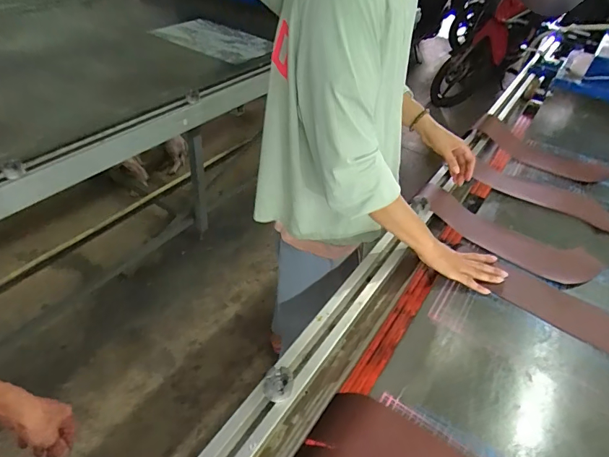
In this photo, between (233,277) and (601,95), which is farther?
(233,277)

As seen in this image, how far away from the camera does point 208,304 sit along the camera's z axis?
1470 mm

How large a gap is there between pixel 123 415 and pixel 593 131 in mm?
1600

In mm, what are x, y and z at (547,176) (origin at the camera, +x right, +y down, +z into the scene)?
(579, -125, 990)

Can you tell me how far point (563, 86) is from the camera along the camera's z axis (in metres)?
1.219

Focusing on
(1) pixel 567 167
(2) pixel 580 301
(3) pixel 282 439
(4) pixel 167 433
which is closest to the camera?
(3) pixel 282 439

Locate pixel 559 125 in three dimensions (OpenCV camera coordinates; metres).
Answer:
(0.745, -0.302, 1.218)

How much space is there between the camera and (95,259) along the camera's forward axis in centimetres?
160.7

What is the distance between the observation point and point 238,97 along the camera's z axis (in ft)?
3.835

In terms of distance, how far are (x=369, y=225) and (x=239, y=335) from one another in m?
0.798

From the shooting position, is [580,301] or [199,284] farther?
[199,284]

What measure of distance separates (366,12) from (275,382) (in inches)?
18.89

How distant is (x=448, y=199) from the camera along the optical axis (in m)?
0.900

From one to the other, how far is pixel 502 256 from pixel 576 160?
459 mm

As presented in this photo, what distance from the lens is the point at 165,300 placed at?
145.0cm

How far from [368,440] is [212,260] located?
1233 millimetres

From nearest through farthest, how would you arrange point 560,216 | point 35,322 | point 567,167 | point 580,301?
point 580,301 < point 560,216 < point 567,167 < point 35,322

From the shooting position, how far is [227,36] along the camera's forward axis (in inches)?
62.31

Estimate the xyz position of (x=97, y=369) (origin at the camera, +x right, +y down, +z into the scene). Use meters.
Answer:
(-0.654, 0.444, 1.242)

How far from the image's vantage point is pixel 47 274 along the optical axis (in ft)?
4.910

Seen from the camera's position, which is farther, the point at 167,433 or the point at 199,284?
the point at 199,284

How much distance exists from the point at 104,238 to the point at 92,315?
40.7 centimetres

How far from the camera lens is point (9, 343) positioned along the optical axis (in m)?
1.297
